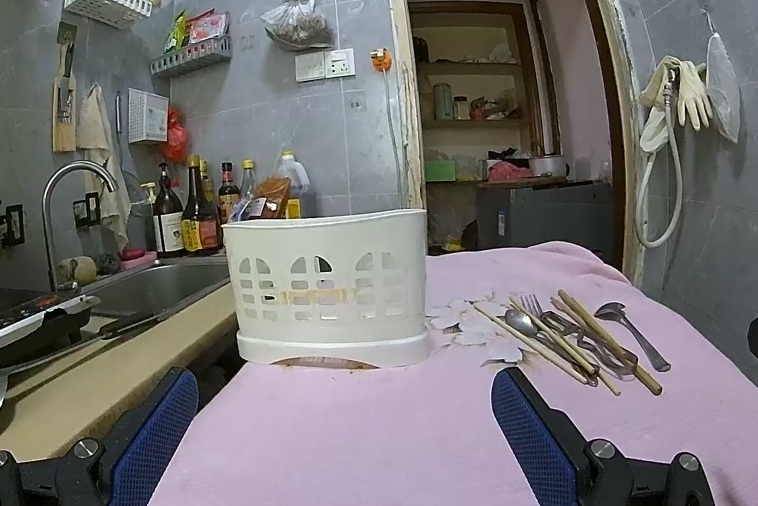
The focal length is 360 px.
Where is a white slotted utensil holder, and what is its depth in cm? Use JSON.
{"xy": [330, 284], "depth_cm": 29.7}
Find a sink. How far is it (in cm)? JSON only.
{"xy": [156, 284], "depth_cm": 83.7}
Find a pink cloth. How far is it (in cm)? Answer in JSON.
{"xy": [339, 491], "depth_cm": 16.5}
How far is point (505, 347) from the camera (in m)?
0.304
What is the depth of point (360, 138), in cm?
95.8
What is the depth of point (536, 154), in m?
1.898
